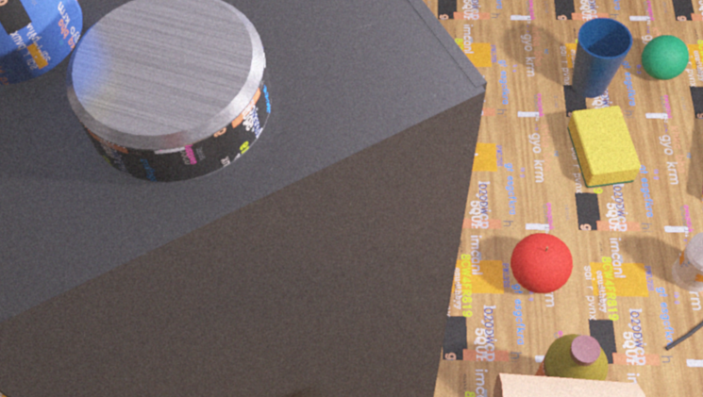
Of the cup at x=601, y=43 and the bottle at x=702, y=259, the shallower in depth is the bottle.
As for the spot at x=590, y=8 and the sponge at x=603, y=147, the farther away is the spot at x=590, y=8.
Looking through the camera, the spot at x=8, y=383 is about 37.6 cm away.
